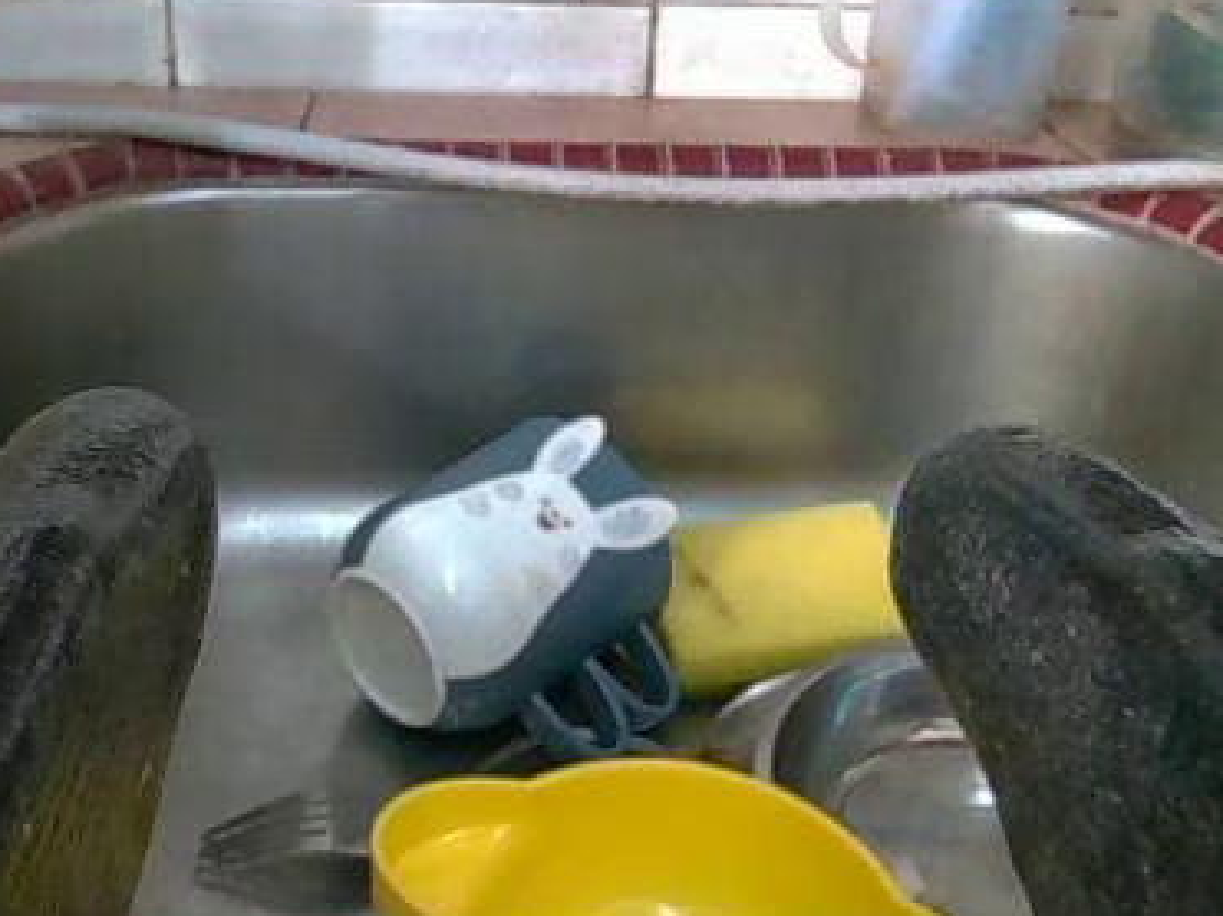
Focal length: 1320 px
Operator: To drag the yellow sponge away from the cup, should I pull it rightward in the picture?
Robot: yes
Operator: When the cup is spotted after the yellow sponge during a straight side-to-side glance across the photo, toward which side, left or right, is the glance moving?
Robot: left
